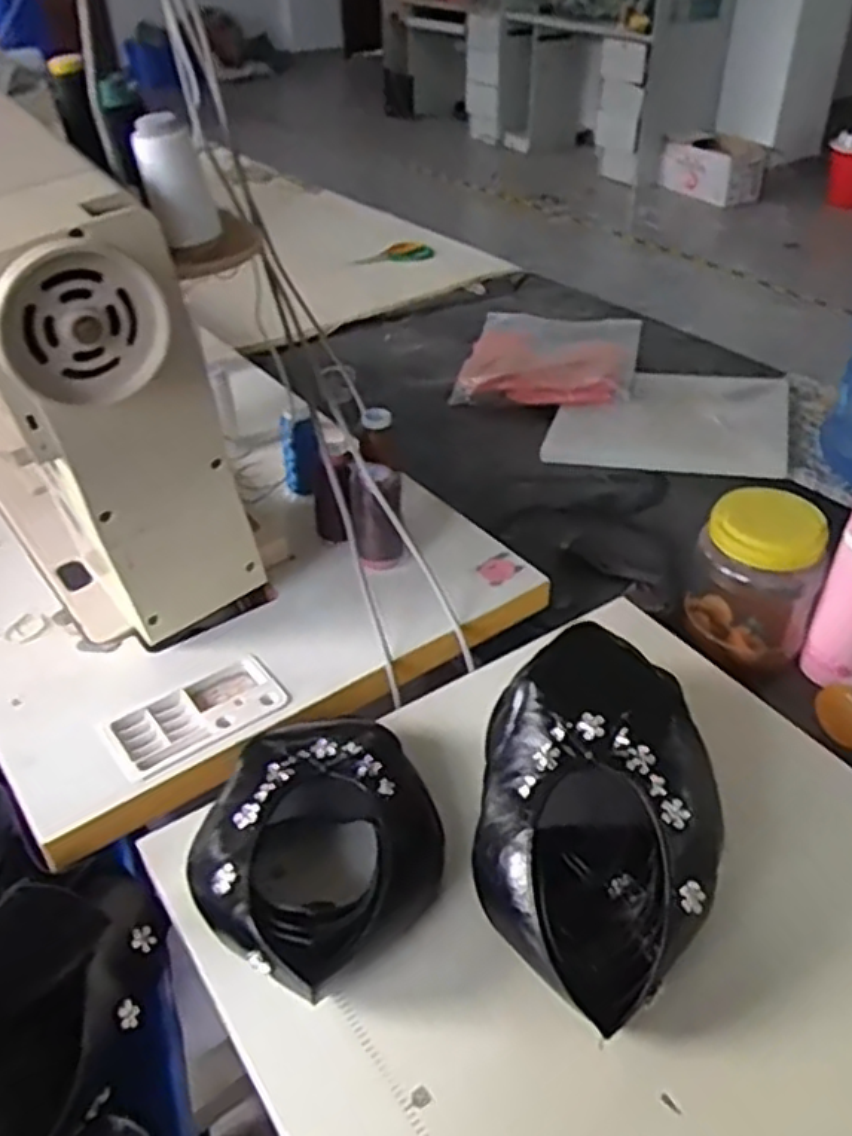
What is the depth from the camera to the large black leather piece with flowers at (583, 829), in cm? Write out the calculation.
Opposite edges: (601, 627), (603, 1038)
True size parallel to the image plane ~ 30.7 cm
Size in the image = sqrt((603 - 601)**2 + (1038 - 627)**2) = 411 px
Focal length ~ 880 px
Distance from the camera = focal length * true size / size in the image = 880 * 30.7 / 411 = 65.7 cm
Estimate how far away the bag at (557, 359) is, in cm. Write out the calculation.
Opposite edges: (465, 358), (636, 366)
True size parallel to the image plane ~ 30.0 cm
Size in the image = sqrt((636 - 465)**2 + (366 - 358)**2) = 171 px
Distance from the camera = focal length * true size / size in the image = 880 * 30.0 / 171 = 154.4 cm
